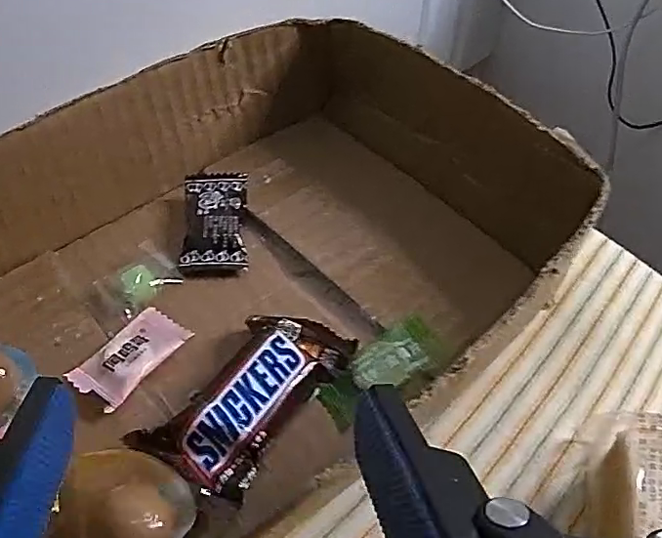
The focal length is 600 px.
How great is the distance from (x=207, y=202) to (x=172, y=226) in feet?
0.07

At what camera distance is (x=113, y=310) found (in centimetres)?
22.7

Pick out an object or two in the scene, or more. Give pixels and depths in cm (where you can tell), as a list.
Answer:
- clear-wrapped green candy [133, 284]
- green packet [392, 362]: 21.7 cm
- pink candy [130, 357]: 20.7 cm
- black wrapped snack [216, 223]: 25.0 cm

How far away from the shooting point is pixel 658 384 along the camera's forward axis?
0.23 meters

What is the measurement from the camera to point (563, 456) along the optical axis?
206 mm

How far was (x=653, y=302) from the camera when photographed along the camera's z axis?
0.26m

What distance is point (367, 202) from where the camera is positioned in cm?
27.7

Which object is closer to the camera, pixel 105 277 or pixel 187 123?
pixel 105 277

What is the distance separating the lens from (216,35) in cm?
34.2

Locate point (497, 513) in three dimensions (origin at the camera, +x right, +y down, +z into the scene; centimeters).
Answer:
(2.5, 3.4, 7.9)

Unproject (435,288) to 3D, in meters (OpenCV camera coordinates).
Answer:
(0.044, 0.008, 0.247)

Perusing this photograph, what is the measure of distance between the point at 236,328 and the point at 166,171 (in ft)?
0.29

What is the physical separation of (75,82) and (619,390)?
0.30 metres

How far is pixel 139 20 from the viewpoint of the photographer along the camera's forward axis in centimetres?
29.5

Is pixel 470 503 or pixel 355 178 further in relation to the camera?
pixel 355 178

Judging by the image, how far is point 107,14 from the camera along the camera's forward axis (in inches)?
10.93

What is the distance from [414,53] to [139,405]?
18.8cm

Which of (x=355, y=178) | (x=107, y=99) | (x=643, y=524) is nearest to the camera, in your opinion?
(x=643, y=524)
